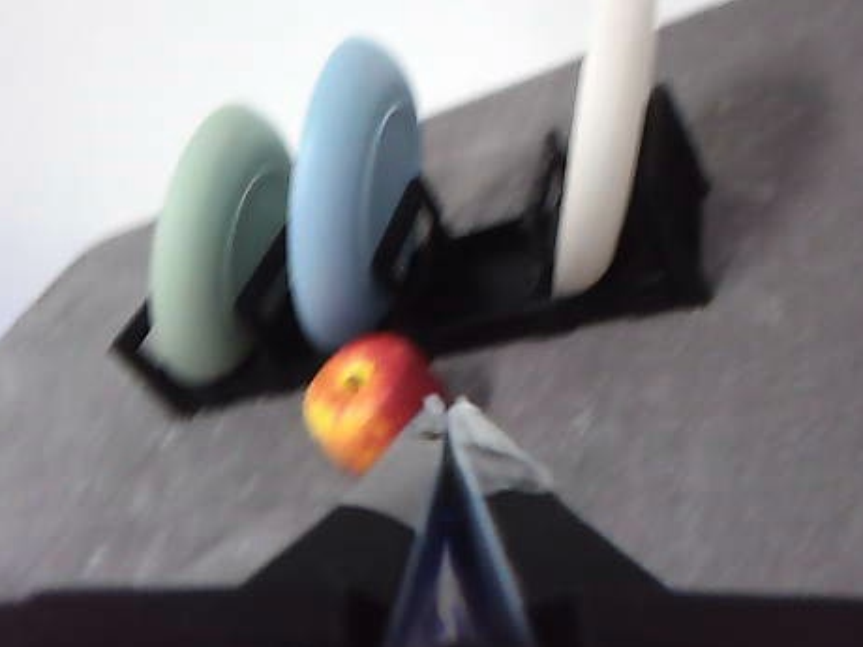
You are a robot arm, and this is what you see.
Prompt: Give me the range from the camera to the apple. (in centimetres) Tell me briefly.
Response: The scene depth at the apple is 42.9 cm.

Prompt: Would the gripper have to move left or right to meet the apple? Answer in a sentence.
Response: Compared with the jaws, the apple is off to the left.

